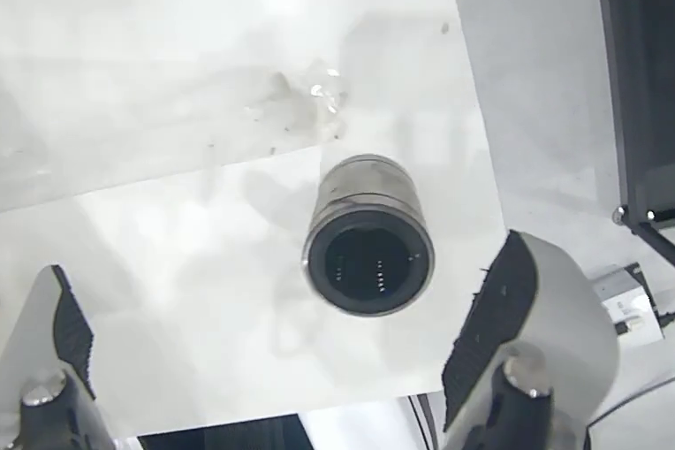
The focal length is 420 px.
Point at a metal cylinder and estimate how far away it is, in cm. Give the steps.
Pixel: (366, 255)
Endpoints: (302, 256), (423, 218)
Span in pixels = sqrt((423 - 302)^2 + (256 - 218)^2) = 127 px
Real span: about 4.8 cm
Distance = focal length * real span / span in pixels = 420 * 4.8 / 127 = 15.9 cm
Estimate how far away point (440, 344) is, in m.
0.26
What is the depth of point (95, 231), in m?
0.27
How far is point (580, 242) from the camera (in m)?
0.79
